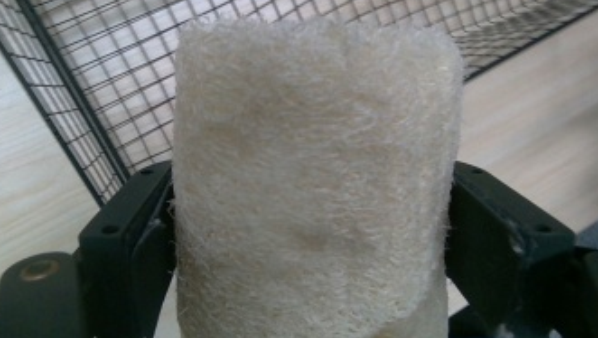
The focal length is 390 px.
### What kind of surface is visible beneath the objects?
A pale, wood-grain surface.

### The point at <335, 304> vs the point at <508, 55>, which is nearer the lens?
the point at <335, 304>

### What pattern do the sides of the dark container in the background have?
They have a grid pattern formed by thin crossing wires.

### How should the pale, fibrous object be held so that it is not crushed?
With a gentle, even grip on both sides.

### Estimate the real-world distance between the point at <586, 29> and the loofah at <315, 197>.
approx. 39.3 centimetres

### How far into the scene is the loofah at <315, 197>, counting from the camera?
approx. 7.2 centimetres

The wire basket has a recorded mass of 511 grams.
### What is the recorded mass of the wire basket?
511 grams

